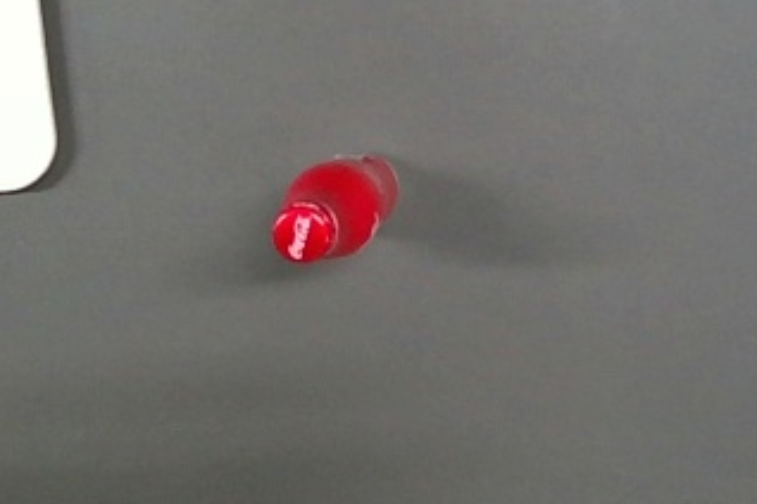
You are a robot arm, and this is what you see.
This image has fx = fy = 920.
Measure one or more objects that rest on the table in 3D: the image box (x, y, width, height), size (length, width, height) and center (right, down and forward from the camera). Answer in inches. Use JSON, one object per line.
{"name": "red bottle", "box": [271, 157, 127, 107], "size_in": [2.1, 1.7, 6.3], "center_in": [-0.7, -1.2, 20.6]}

